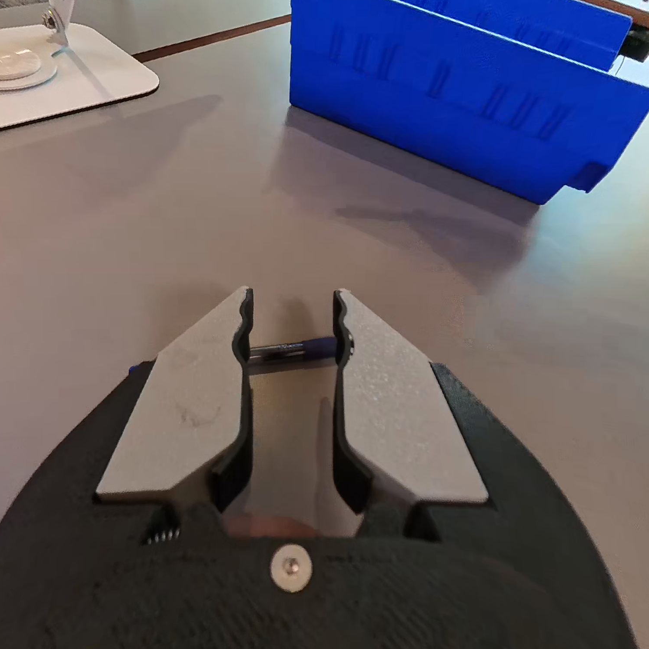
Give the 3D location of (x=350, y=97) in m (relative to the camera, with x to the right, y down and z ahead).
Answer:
(0.021, -0.210, 0.327)

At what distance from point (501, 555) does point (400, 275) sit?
20.7cm

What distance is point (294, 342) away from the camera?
0.660 ft

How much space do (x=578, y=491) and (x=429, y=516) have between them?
17.6cm

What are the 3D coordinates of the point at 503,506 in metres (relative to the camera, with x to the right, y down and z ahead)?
(0.031, 0.032, 0.065)

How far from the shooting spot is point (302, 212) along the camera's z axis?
0.267 meters

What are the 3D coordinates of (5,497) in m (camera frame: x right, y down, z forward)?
(-0.129, 0.070, 0.130)

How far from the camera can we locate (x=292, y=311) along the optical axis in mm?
213

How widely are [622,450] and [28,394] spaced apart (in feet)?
1.018

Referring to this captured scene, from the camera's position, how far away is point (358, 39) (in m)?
0.288

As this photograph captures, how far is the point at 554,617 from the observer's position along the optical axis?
0.051m

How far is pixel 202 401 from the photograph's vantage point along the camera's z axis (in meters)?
0.079

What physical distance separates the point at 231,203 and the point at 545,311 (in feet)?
0.783

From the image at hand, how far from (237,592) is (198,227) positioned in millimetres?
228

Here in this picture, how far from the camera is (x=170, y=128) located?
293 millimetres

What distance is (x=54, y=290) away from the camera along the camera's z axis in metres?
0.184

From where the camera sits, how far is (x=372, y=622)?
0.149ft

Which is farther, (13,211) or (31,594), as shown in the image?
(13,211)
